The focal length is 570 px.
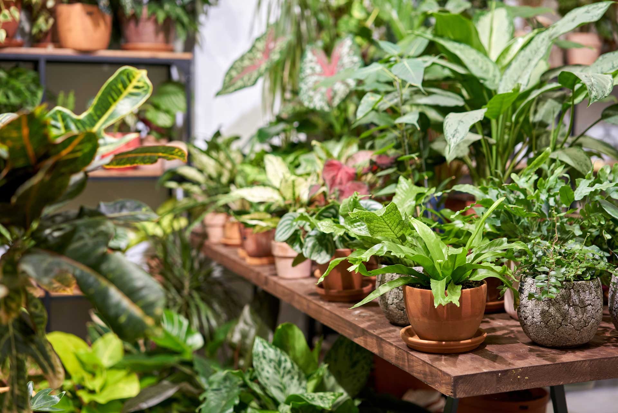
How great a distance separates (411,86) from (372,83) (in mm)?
120

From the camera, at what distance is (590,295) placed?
112 cm

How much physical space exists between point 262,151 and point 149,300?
174 centimetres

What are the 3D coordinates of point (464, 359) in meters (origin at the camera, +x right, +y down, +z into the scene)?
(0.30, 0.29, 1.10)

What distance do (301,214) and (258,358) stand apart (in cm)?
47

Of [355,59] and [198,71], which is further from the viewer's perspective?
[198,71]

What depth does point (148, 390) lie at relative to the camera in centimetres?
212

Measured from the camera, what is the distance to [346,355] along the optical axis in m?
1.86

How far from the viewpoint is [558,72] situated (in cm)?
165

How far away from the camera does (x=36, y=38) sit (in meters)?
2.73

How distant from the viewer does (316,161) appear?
6.29ft

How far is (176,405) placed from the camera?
2223 mm

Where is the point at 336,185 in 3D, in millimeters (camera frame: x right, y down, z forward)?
(81, -62, 1701)

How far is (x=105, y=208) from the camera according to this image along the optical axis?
1.01 metres

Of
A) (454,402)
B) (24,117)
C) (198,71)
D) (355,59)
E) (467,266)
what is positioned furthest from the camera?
(198,71)

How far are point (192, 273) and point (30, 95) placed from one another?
3.56 ft

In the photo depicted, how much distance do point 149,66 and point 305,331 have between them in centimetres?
164

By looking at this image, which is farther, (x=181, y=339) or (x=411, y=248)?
(x=181, y=339)

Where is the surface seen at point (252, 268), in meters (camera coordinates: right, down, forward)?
(-0.20, 0.22, 2.05)

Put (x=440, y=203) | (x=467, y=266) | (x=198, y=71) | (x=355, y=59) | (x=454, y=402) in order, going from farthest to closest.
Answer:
(x=198, y=71) → (x=355, y=59) → (x=440, y=203) → (x=454, y=402) → (x=467, y=266)

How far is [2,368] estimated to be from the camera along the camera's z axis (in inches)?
35.2

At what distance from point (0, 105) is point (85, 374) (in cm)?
131

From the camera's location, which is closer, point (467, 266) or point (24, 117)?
point (24, 117)
